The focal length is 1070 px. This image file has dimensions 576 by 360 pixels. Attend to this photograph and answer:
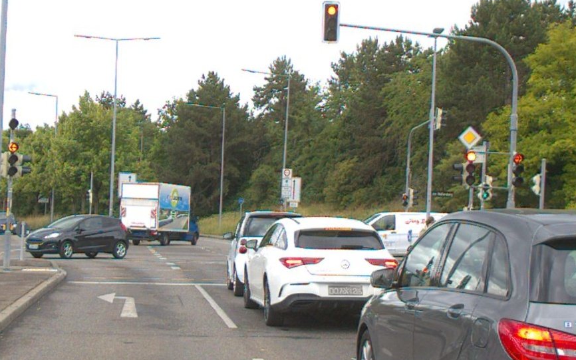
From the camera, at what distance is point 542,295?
553cm

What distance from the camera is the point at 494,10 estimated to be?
75330mm

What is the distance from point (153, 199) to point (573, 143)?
2573cm

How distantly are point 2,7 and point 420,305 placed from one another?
17.7 meters

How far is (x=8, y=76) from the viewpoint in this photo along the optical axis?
76.0ft

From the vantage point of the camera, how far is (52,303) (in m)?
17.2

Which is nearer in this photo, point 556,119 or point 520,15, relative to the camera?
point 556,119

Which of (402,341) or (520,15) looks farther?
(520,15)

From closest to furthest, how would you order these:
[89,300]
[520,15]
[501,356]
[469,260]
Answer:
[501,356] < [469,260] < [89,300] < [520,15]

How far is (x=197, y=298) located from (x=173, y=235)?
142 ft

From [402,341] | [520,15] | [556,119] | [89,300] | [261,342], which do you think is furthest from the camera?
[520,15]

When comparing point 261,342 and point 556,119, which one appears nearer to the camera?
point 261,342

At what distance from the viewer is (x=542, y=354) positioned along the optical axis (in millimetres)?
5544

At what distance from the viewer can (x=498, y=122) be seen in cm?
7175

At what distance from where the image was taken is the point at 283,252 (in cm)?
1445

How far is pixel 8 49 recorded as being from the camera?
75.6ft

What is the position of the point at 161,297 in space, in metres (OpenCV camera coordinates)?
(-2.21, 1.97, 18.74)

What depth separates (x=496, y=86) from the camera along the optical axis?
77.2 m

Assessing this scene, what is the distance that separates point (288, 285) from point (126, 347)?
2.83 metres

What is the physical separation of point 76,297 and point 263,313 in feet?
13.7

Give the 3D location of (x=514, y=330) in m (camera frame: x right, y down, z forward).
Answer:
(1.14, 0.73, 5.60)

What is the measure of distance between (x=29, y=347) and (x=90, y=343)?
2.52 feet

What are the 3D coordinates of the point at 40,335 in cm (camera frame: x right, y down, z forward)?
(-298, 179, 1266)
